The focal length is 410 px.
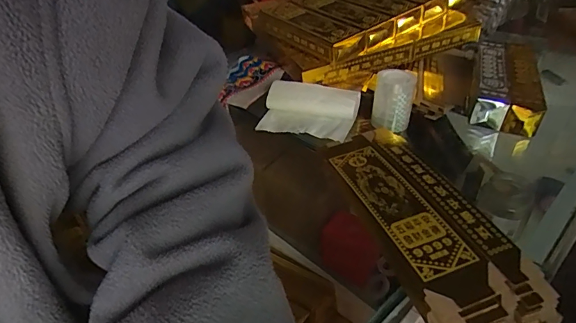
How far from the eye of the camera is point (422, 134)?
30.99 inches

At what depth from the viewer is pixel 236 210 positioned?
27.1cm

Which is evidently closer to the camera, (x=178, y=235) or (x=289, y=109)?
(x=178, y=235)

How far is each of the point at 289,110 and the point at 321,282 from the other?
29.3cm

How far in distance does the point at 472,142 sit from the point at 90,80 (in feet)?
1.67

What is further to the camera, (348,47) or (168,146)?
(348,47)

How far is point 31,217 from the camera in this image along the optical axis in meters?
0.22

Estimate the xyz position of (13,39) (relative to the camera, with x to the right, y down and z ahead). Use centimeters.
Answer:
(-11.8, -5.2, 17.5)

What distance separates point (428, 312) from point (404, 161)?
0.572 feet

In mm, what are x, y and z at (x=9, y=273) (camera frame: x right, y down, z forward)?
(-141, 57, 207)

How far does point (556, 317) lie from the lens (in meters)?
0.32

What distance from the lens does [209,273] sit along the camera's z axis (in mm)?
227

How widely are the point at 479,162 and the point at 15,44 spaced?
2.326 feet

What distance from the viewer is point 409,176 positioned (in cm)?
42.3

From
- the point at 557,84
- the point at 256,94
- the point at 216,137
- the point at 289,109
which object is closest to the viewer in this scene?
the point at 216,137

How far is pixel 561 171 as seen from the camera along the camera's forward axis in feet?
3.37

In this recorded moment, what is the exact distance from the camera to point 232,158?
0.939ft

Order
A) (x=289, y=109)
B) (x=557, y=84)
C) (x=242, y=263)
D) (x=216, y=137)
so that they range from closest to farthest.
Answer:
1. (x=242, y=263)
2. (x=216, y=137)
3. (x=289, y=109)
4. (x=557, y=84)

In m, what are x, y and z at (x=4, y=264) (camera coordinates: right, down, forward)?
(-0.140, 0.051, 0.202)

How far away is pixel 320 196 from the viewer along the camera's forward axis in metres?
0.59

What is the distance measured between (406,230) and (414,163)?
0.10 m

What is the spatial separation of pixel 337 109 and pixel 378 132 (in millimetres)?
78
